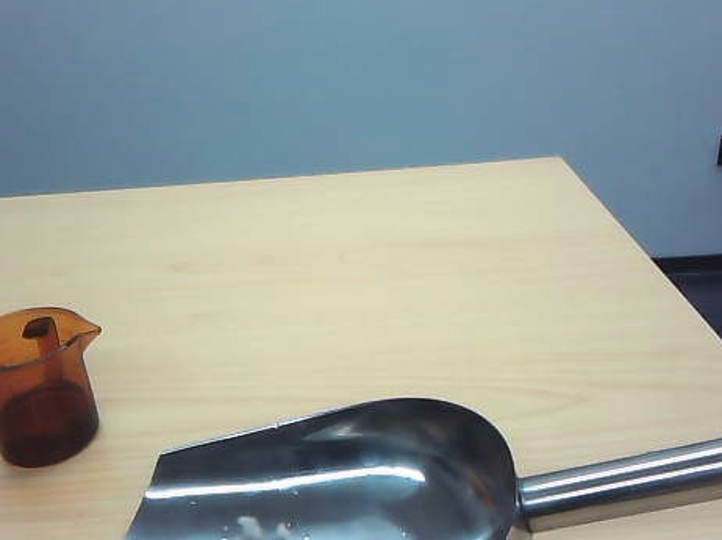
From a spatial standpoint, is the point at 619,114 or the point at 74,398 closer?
the point at 74,398

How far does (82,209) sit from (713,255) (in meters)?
1.81

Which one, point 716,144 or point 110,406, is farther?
point 716,144

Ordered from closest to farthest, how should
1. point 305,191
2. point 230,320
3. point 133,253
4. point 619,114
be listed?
point 230,320, point 133,253, point 305,191, point 619,114

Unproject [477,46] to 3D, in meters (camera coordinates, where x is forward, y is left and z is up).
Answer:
(1.628, -0.263, 0.508)

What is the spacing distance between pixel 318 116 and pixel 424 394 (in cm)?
131.6

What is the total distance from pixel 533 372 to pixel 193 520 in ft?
0.66

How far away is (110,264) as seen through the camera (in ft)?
1.82

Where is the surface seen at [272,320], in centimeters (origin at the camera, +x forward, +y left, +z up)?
(46.6, 5.8, -3.4)

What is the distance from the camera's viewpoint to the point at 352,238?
57.7cm

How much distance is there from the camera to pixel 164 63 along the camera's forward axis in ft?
5.03

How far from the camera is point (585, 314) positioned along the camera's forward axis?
452 mm

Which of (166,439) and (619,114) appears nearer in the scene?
(166,439)

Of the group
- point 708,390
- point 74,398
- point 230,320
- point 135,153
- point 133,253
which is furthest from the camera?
point 135,153

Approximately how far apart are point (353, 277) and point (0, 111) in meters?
1.35

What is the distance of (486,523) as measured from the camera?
0.27 meters

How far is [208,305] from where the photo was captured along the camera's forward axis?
19.20 inches

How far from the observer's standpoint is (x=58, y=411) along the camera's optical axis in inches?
13.52

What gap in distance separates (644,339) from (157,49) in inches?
53.15

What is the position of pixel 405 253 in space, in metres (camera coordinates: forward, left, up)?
(0.545, -0.034, 0.013)

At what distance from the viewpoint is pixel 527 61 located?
1667 millimetres

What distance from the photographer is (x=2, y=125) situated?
156.6 centimetres

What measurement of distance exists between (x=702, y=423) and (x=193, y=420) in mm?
257
